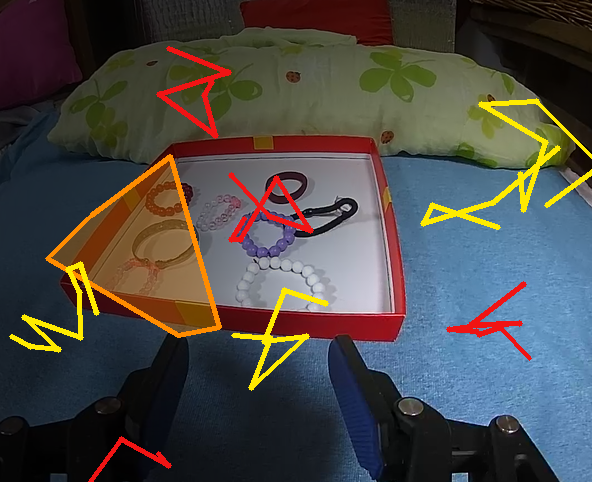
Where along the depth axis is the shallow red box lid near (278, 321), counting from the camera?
8.5in
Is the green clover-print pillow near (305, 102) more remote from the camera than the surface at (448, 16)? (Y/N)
N
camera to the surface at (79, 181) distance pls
17.3in
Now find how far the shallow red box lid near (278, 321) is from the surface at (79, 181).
16.2in
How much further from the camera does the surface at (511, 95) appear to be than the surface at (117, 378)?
8.6in
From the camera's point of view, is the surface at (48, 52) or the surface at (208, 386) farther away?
the surface at (48, 52)
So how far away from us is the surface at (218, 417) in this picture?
7.2in
